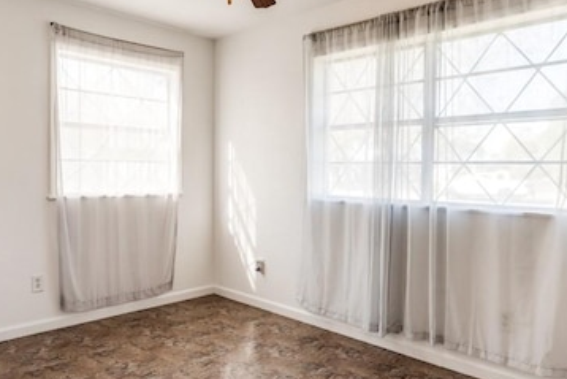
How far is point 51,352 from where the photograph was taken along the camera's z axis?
10.6 ft

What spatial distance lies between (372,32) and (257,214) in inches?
74.1

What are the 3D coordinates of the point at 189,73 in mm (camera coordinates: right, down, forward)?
(-922, -1120, 4629)

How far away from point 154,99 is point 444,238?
108 inches

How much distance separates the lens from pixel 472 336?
9.94ft

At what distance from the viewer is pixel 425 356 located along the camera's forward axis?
10.8 feet

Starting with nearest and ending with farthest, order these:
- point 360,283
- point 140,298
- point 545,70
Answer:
point 545,70 → point 360,283 → point 140,298

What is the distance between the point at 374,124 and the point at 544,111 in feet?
3.52

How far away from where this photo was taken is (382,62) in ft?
11.2

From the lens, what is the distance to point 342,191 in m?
3.73

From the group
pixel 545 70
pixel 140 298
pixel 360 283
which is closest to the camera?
pixel 545 70

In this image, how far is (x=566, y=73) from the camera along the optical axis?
2693 mm

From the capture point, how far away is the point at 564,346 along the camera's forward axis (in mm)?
2689

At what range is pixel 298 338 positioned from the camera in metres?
3.68

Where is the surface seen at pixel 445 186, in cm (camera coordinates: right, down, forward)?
(103, -2, 313)

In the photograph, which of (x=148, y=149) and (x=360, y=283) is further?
(x=148, y=149)

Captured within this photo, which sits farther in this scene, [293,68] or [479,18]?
[293,68]

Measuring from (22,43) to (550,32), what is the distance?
3.49 m

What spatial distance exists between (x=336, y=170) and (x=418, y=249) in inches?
35.4

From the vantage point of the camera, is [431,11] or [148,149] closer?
[431,11]

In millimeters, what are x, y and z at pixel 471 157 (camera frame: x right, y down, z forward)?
(1152, -195, 3030)

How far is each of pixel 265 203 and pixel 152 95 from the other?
141 cm

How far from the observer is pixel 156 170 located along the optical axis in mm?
4318
